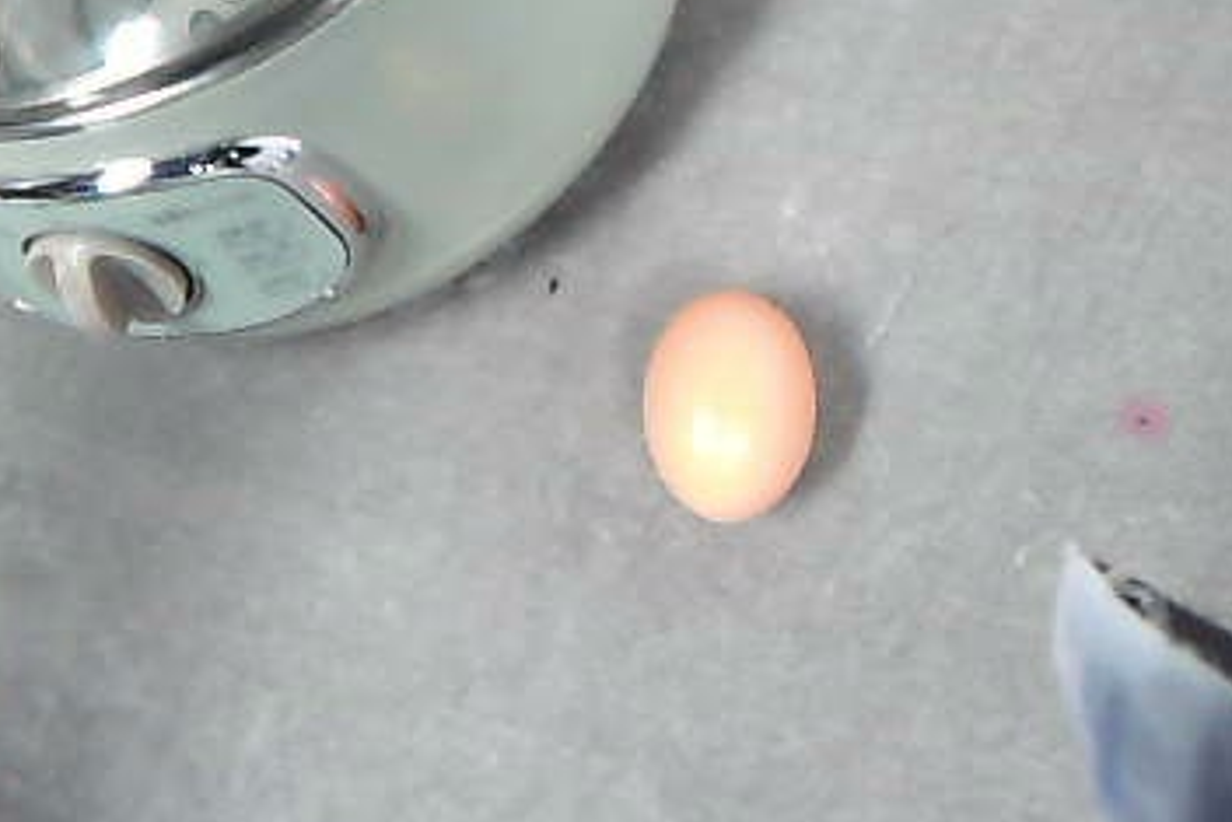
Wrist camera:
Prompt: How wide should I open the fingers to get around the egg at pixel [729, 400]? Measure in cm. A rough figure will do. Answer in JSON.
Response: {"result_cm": 4}

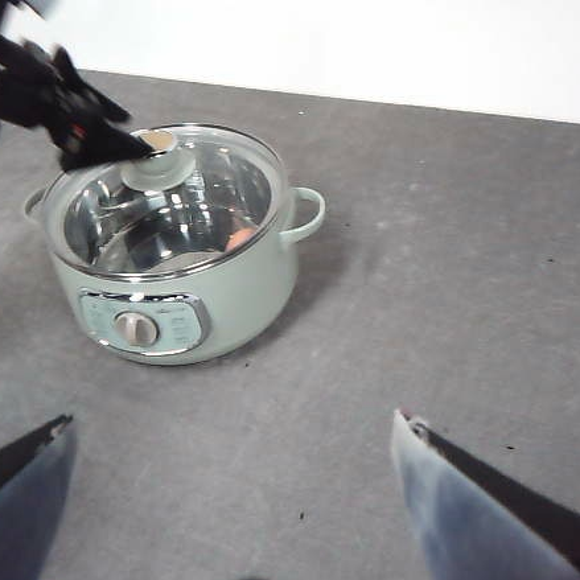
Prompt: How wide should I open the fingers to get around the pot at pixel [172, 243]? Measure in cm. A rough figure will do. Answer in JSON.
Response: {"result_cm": 23}

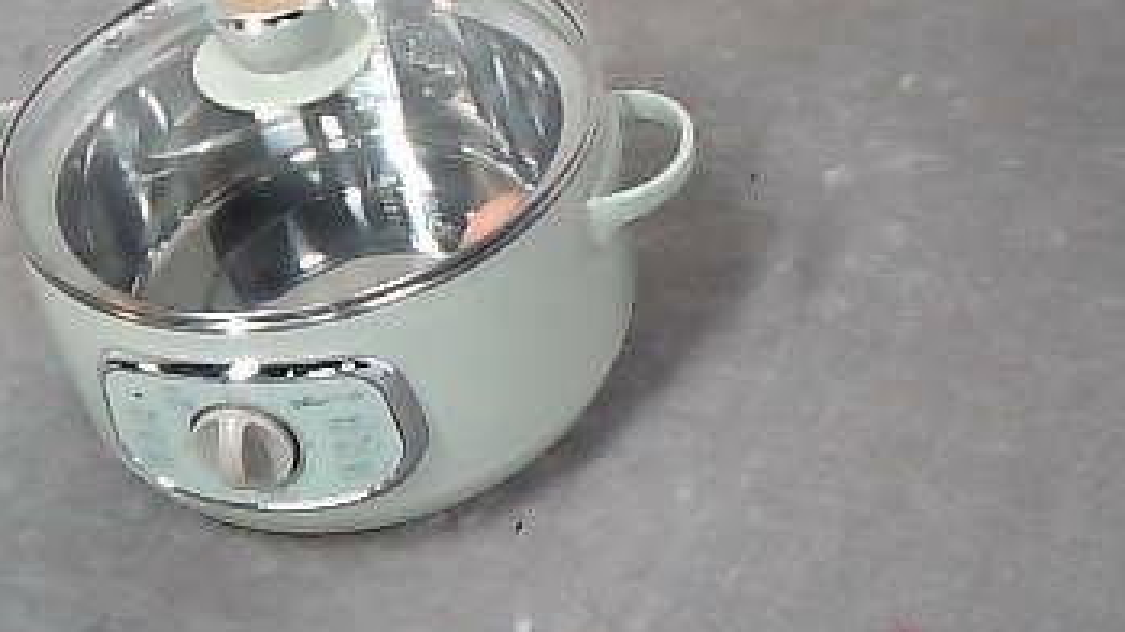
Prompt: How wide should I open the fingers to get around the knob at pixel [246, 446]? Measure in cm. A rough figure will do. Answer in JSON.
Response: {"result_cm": 4}

